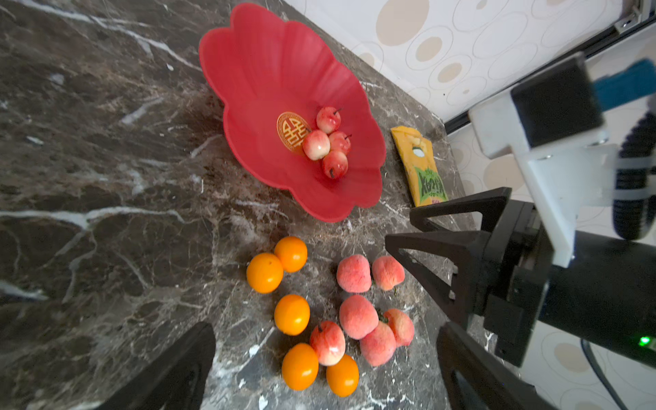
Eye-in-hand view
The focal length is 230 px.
| the peach seen at (358, 316) side relative to gripper (left/right) | right |
| the red flower-shaped fruit bowl seen at (272, 69) side relative to gripper (left/right) | left |
| forward gap from fingertips along the gripper's pointing direction to the peach seen at (358, 316) (inches) | 4 |
| tool-frame up/down offset to the red flower-shaped fruit bowl seen at (272, 69) (inches) | up 4 |
| forward reach from the jaw tips to the red flower-shaped fruit bowl seen at (272, 69) (inches) | 11 |
